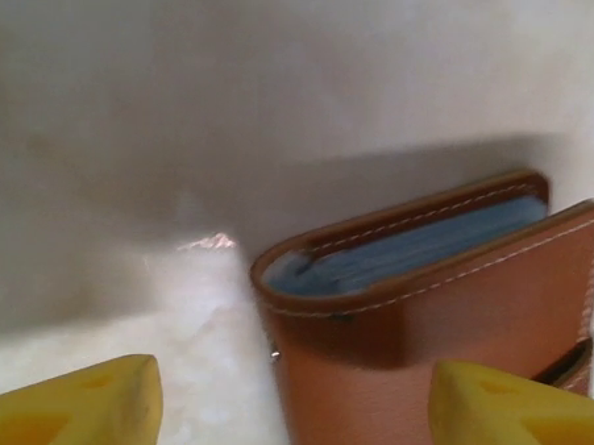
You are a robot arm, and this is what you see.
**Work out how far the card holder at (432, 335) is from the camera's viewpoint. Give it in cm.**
10.1 cm.

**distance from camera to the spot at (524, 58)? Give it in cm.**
10.8 cm.

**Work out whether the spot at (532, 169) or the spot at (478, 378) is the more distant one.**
The spot at (532, 169).

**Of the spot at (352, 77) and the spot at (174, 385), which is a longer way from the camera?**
The spot at (174, 385).

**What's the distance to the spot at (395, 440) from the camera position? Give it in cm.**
11.4 cm.

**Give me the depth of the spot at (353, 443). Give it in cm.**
11.2 cm.

